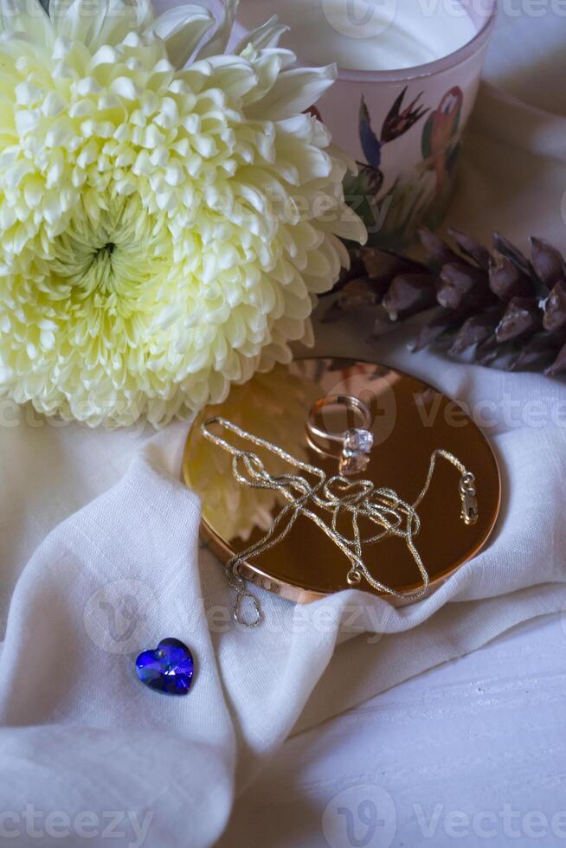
Prompt: teleop here, will the round gold mirror tray fit between the pads at 4.9 cm open?
Response: no

Prompt: How far does the camera sit from the blue heart-shaped gemstone?
Response: About 38 cm.

Prompt: how far away is the round gold mirror tray from the camera in this shot
Response: Maybe 43 cm.

Prompt: teleop here, will the blue heart-shaped gemstone fit between the pads at 4 cm open?
Response: yes

